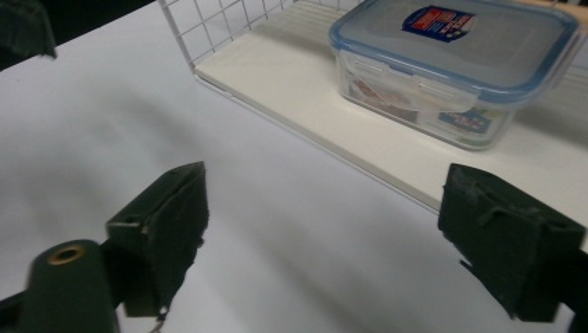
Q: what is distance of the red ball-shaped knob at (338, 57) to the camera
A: No red ball-shaped knob in this image.
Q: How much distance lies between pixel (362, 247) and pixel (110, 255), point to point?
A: 13.6 cm.
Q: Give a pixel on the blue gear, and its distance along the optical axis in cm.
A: Not in this picture.
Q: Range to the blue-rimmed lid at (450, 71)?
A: 15.5 cm.
